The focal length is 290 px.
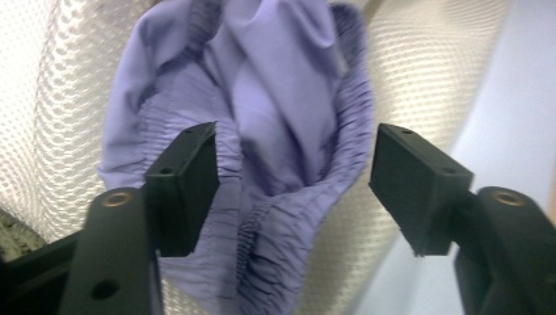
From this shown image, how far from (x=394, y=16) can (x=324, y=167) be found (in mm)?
129

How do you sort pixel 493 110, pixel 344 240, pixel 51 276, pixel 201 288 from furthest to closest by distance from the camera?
pixel 493 110 → pixel 344 240 → pixel 201 288 → pixel 51 276

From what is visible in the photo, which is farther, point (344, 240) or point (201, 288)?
point (344, 240)

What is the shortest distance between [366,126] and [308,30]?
46 mm

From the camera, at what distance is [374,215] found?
0.476ft

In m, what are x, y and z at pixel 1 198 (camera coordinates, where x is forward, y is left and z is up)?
(0.151, 0.148, -0.022)

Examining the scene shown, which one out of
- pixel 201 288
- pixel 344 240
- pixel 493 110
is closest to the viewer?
pixel 201 288

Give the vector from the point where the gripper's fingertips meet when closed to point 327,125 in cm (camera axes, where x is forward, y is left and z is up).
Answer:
(1.7, -1.7, 1.0)

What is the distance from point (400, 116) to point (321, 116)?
0.217 ft

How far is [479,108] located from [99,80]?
206 millimetres

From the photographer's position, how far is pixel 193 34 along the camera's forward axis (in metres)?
0.125

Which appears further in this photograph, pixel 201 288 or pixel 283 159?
pixel 283 159

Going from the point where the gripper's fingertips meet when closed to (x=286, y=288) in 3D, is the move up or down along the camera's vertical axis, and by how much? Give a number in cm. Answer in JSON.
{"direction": "down", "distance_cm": 4.8}

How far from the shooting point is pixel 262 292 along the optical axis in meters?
0.096

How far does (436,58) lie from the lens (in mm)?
173

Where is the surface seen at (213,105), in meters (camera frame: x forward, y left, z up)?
(0.124, 0.028, 0.023)

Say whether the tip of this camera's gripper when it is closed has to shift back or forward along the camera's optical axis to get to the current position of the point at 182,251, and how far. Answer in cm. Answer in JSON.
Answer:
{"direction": "back", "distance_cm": 3.5}

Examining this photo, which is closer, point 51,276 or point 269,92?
point 51,276

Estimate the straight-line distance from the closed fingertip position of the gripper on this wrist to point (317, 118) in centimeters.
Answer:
2.2

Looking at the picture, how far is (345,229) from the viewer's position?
0.473 ft

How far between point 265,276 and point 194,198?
4.0cm

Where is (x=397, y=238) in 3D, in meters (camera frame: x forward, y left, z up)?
(0.143, -0.060, -0.040)

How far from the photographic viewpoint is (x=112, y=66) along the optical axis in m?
0.138

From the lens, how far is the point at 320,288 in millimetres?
136

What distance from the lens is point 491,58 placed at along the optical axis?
0.578 ft

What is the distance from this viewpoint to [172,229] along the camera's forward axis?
7.0 centimetres

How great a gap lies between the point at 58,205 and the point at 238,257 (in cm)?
9.5
